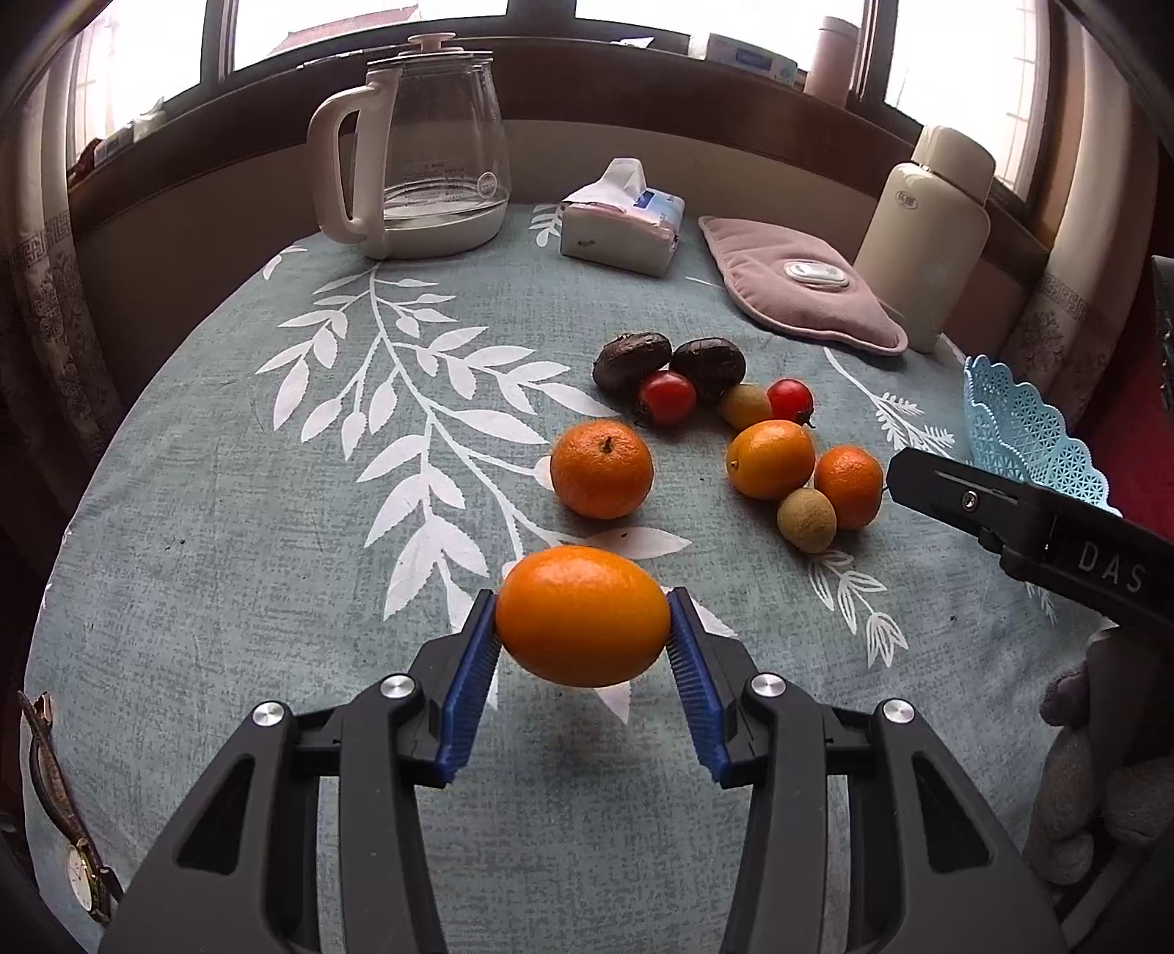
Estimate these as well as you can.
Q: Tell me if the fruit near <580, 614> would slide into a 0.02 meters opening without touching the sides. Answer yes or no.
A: No
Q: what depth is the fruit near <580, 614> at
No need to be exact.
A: From the lens, the fruit near <580, 614> is about 0.10 meters away.
